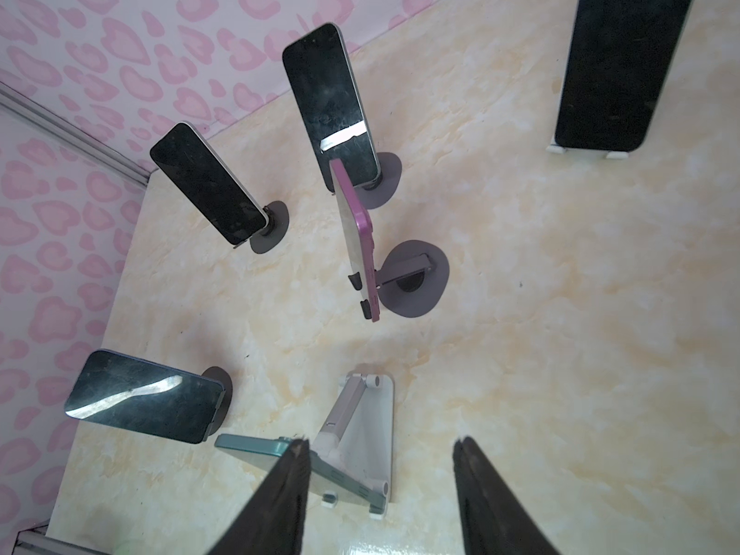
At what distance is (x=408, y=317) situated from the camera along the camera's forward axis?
13.14 inches

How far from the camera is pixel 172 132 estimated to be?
37.4 centimetres

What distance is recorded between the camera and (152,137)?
2.467 feet

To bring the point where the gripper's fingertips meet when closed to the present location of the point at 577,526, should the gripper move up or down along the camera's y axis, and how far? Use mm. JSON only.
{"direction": "down", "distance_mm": 117}

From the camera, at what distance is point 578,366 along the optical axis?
0.247 meters

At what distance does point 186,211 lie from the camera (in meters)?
0.651

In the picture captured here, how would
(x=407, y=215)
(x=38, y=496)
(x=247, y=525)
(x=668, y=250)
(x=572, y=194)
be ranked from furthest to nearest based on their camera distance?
(x=38, y=496) → (x=407, y=215) → (x=572, y=194) → (x=668, y=250) → (x=247, y=525)

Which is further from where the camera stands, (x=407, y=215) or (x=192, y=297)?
(x=192, y=297)

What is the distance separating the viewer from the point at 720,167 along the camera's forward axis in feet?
0.791

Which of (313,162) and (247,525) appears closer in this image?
(247,525)

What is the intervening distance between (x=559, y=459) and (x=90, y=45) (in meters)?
0.899

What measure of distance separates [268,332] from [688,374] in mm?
424

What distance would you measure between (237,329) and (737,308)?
523 mm

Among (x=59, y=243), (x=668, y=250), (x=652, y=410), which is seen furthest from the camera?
(x=59, y=243)

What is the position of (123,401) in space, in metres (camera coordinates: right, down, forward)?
(-0.280, 0.132, 0.361)

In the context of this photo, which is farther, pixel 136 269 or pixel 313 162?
pixel 136 269

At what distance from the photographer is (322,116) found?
0.344 metres

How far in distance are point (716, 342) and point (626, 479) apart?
0.364 feet

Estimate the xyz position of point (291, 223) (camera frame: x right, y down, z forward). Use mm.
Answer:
(-119, -76, 478)

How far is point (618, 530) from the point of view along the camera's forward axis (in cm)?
20.7

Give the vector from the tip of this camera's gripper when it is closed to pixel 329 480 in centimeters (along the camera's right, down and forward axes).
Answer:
(-2.9, 7.9, 11.9)

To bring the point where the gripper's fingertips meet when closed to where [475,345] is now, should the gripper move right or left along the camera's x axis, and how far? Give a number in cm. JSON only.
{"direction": "right", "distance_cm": 9.8}

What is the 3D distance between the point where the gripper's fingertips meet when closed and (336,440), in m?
0.183

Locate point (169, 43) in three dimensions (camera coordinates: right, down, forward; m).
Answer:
(-0.360, -0.394, 0.571)

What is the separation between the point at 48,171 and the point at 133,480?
0.656 m

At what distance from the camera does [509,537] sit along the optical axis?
5.9 centimetres

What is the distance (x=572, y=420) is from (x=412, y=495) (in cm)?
14.9
